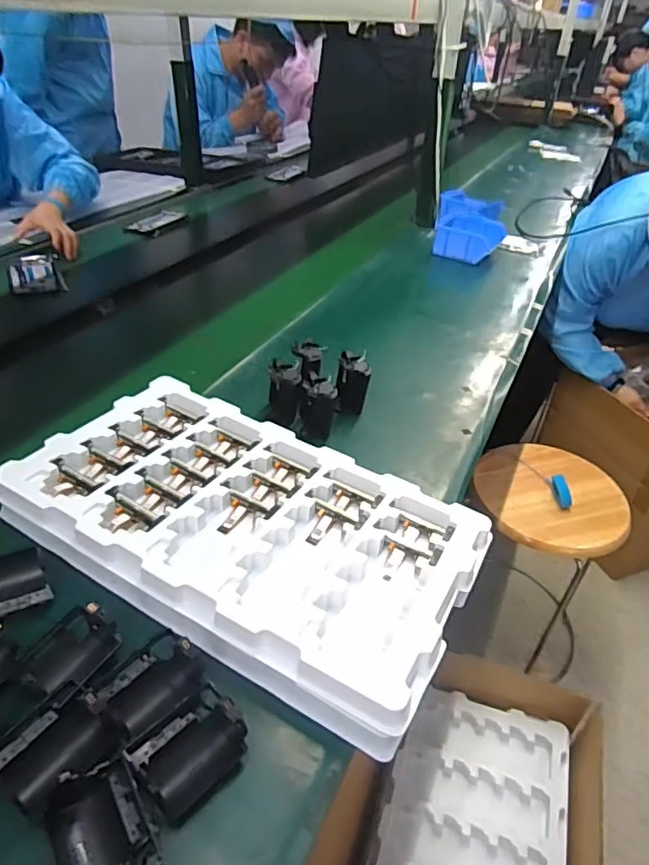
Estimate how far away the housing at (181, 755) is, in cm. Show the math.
Endpoints: (149, 795), (241, 714)
Actual span ≈ 8.5 cm
Span in pixels = √((241 - 149)² + (795 - 714)²) = 123 px
Focal length ≈ 560 px
Distance from the camera = focal length · actual span / span in pixels = 560 · 8.5 / 123 = 38.7 cm
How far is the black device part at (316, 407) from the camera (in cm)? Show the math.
Endpoints: (321, 377), (317, 445)
Actual span ≈ 8.5 cm
Span in pixels = √((321 - 317)² + (445 - 377)²) = 68 px
Distance from the camera = focal length · actual span / span in pixels = 560 · 8.5 / 68 = 70.0 cm
